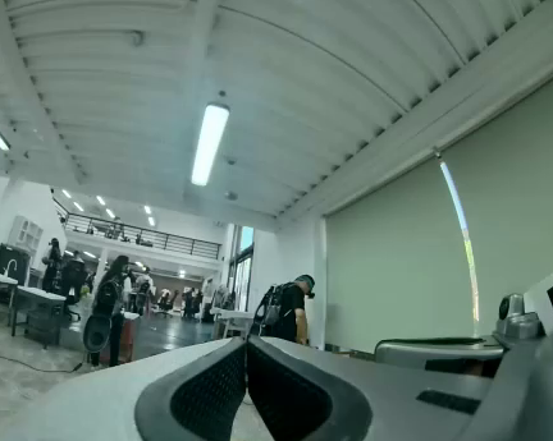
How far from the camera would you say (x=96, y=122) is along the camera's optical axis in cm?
155.3

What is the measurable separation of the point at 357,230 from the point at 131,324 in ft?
10.63

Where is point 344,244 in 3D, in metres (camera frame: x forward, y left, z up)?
(2.546, -0.906, -0.308)

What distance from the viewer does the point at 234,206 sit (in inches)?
138.53

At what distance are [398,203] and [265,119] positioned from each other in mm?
1630

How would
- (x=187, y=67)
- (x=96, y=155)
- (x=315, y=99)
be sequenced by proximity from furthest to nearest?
(x=96, y=155) → (x=315, y=99) → (x=187, y=67)

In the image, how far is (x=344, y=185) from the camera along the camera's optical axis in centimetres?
244.8

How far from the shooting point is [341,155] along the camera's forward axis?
2.31 meters

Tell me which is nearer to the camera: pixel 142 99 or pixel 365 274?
pixel 142 99

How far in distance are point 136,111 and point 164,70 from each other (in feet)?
2.00

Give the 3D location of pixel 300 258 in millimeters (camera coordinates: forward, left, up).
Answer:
(2974, -372, -585)

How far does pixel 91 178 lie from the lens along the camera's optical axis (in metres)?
2.44

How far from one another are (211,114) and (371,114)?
1.49 m

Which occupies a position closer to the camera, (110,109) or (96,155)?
(110,109)

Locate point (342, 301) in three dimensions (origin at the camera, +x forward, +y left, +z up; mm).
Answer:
(2309, -851, -988)

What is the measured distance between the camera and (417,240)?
173.0 centimetres

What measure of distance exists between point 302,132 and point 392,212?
1.28m

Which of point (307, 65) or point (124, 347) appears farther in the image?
point (124, 347)

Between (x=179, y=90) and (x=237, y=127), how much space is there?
2.218ft

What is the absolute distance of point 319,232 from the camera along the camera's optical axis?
288.5cm

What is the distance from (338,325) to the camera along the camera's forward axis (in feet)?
7.31

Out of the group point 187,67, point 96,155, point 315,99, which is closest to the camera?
point 187,67

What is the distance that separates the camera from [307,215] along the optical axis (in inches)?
121.63
